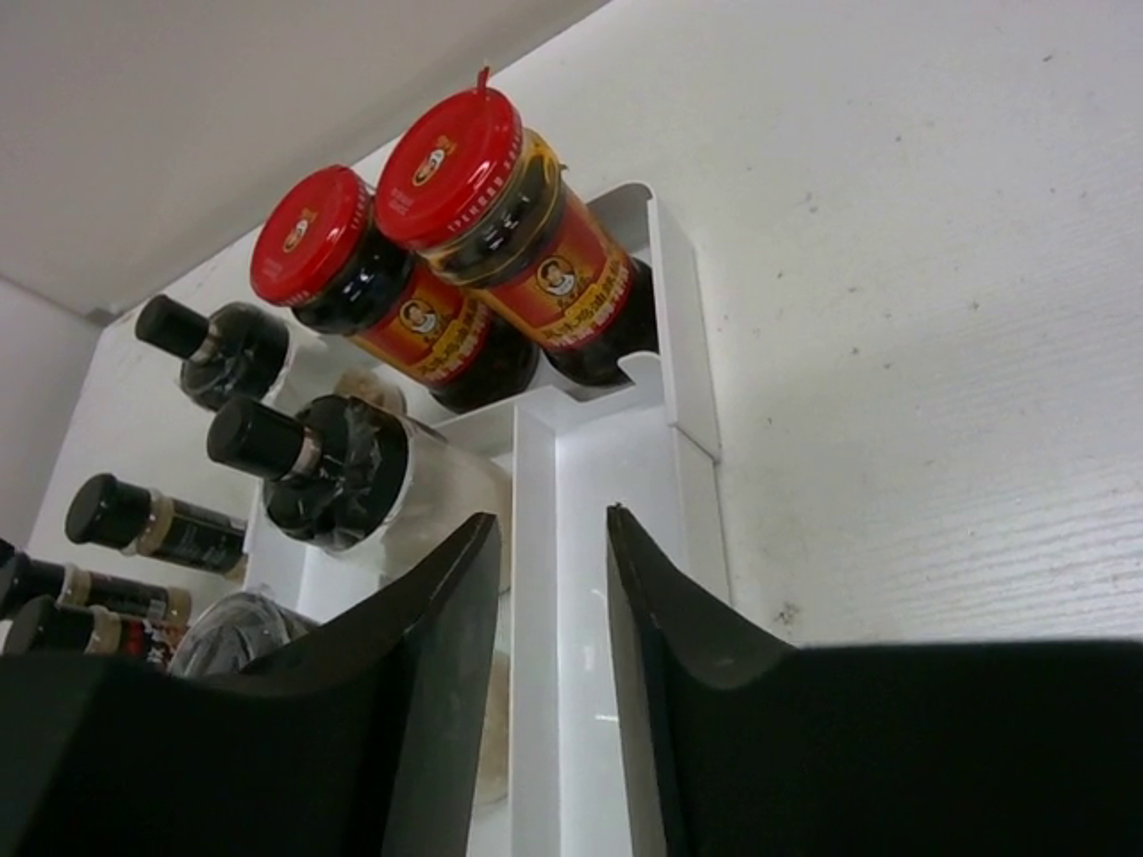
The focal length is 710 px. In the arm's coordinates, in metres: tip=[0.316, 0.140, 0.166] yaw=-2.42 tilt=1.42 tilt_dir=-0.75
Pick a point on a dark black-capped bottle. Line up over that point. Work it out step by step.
Dark black-capped bottle: pixel (45, 625)
Going straight down, the gripper lands at: (785, 652)
Offset right in the image ≈ -0.348 m
Offset up in the image ≈ 0.039 m
Image right, in the arm's axes = (cos(yaw), sin(yaw)) = (cos(-2.42), sin(-2.42)) = (-0.751, -0.661)
Image up, in the arm's axes = (-sin(yaw), cos(yaw)) = (0.661, -0.751)
Move = offset right × image right + offset up × image up = -0.348 × (-0.751, -0.661) + 0.039 × (0.661, -0.751) = (0.287, 0.201) m
Target = tip + move = (0.316, 0.140) + (0.287, 0.201) = (0.603, 0.341) m
Distance to move = √(0.287² + 0.201²) = 0.350 m
Lined up before the move (within 0.02 m)? 0.350 ≥ 0.02, so no
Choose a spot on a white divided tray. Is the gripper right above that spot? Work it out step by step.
White divided tray: pixel (636, 445)
Going straight down, the gripper lands at: (785, 652)
Offset right in the image ≈ -0.051 m
Offset up in the image ≈ 0.098 m
Image right, in the arm's axes = (cos(yaw), sin(yaw)) = (cos(-2.42), sin(-2.42)) = (-0.751, -0.661)
Image up, in the arm's axes = (-sin(yaw), cos(yaw)) = (0.661, -0.751)
Move = offset right × image right + offset up × image up = -0.051 × (-0.751, -0.661) + 0.098 × (0.661, -0.751) = (0.103, -0.040) m
Target = tip + move = (0.316, 0.140) + (0.103, -0.040) = (0.419, 0.100) m
Distance to move = √(0.103² + (-0.040)²) = 0.110 m
Lined up (within 0.02 m)? 0.110 ≥ 0.02, so no
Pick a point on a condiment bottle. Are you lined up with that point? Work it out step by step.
Condiment bottle: pixel (113, 513)
Going straight down, the gripper lands at: (785, 652)
Offset right in the image ≈ -0.323 m
Offset up in the image ≈ 0.098 m
Image right, in the arm's axes = (cos(yaw), sin(yaw)) = (cos(-2.42), sin(-2.42)) = (-0.751, -0.661)
Image up, in the arm's axes = (-sin(yaw), cos(yaw)) = (0.661, -0.751)
Move = offset right × image right + offset up × image up = -0.323 × (-0.751, -0.661) + 0.098 × (0.661, -0.751) = (0.307, 0.140) m
Target = tip + move = (0.316, 0.140) + (0.307, 0.140) = (0.623, 0.280) m
Distance to move = √(0.307² + 0.140²) = 0.337 m
Lined up (within 0.02 m)? 0.337 ≥ 0.02, so no
